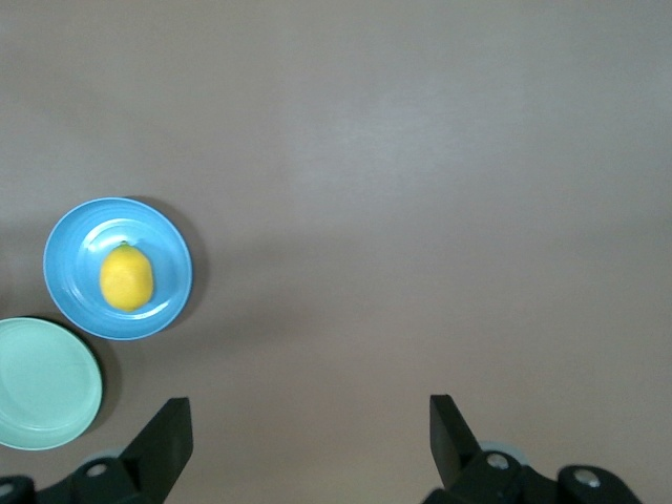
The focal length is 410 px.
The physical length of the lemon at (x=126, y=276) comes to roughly 88 mm.
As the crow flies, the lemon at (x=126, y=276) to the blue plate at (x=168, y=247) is 68 mm.
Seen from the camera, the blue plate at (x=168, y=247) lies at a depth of 554 mm.
